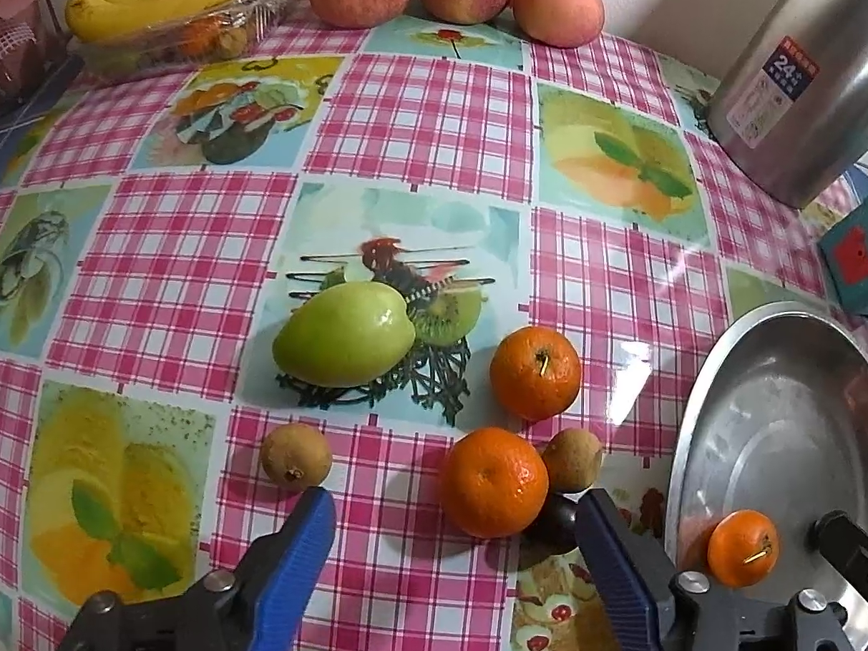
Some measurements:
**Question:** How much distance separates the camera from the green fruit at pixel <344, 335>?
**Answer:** 6 inches

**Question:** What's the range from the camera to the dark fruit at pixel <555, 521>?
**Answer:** 6 inches

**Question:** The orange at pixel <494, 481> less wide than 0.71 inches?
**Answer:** no

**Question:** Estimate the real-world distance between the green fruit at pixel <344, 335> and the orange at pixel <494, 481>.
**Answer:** 3 inches

